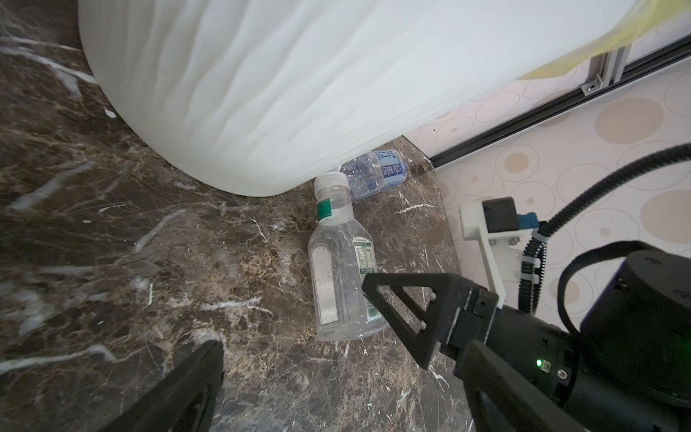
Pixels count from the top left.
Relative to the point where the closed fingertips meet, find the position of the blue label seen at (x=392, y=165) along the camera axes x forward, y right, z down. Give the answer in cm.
(27.6, 7.7, -12.3)
